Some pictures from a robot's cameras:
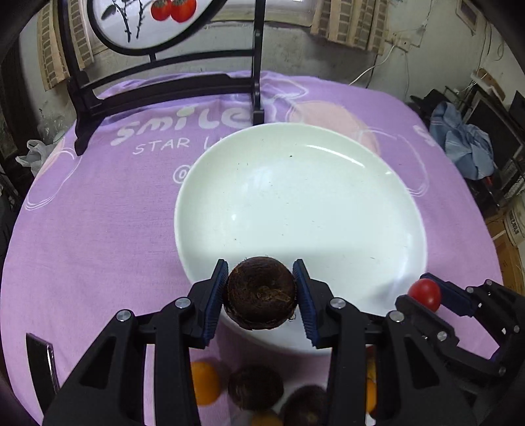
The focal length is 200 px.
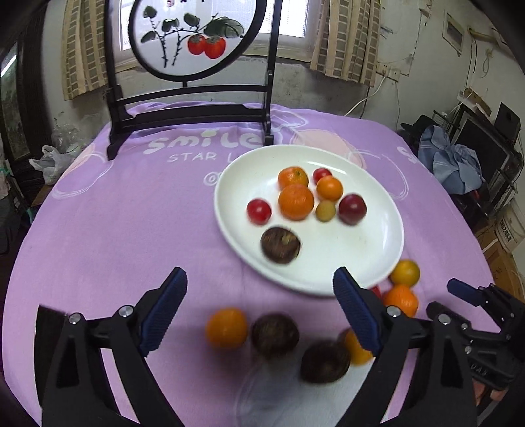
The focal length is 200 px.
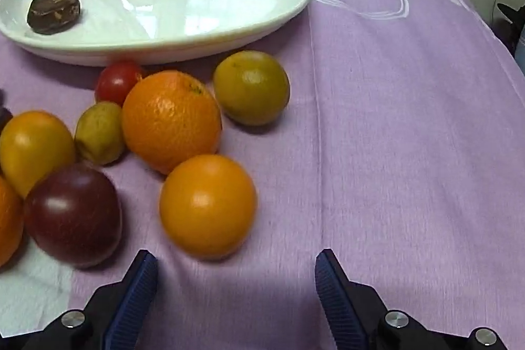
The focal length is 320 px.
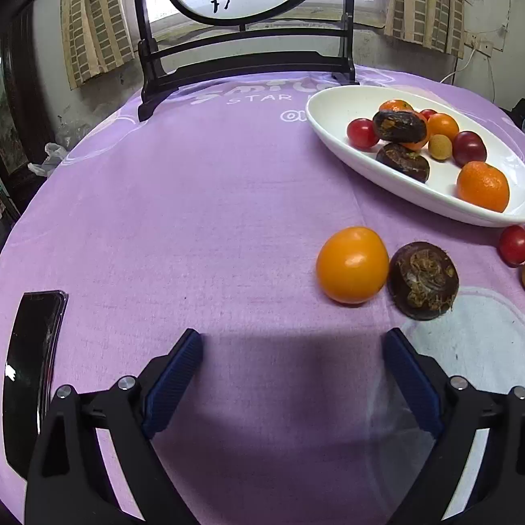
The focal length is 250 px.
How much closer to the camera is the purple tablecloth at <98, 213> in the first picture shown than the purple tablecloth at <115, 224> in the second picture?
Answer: 3.9 centimeters.
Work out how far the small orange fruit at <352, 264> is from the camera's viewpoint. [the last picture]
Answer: ~10.7 centimeters.
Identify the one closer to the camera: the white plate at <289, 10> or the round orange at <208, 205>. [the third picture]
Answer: The round orange.
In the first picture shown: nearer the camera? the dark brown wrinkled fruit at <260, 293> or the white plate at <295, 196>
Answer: The dark brown wrinkled fruit.
